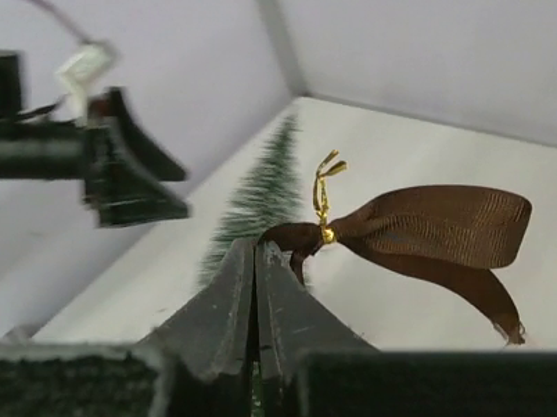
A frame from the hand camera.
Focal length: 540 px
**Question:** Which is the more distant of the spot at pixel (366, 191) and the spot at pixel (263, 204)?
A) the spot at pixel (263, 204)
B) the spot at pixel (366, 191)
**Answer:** B

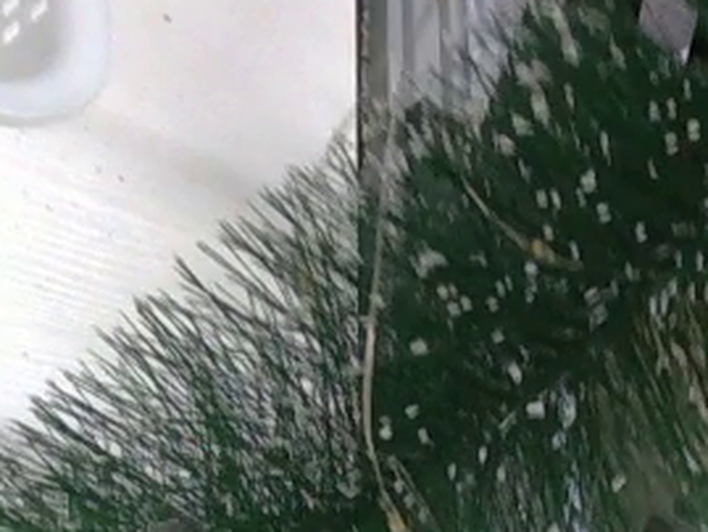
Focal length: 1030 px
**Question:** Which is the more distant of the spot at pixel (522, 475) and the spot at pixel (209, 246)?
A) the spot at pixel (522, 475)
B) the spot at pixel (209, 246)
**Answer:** B

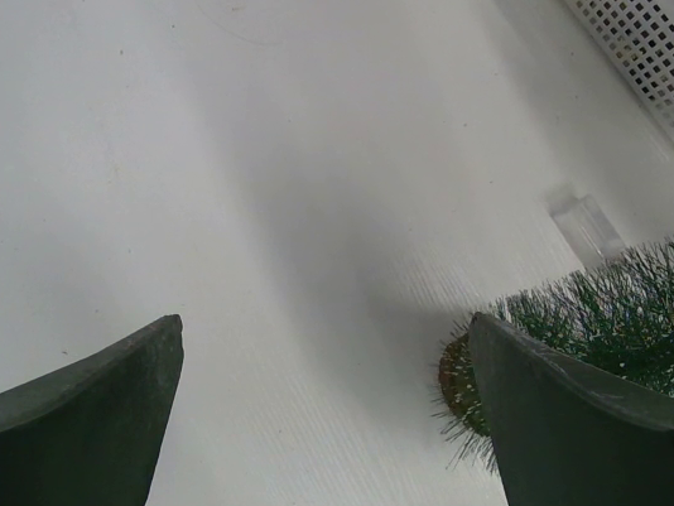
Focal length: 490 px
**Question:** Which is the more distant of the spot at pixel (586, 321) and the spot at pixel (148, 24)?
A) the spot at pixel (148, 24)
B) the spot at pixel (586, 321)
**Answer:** A

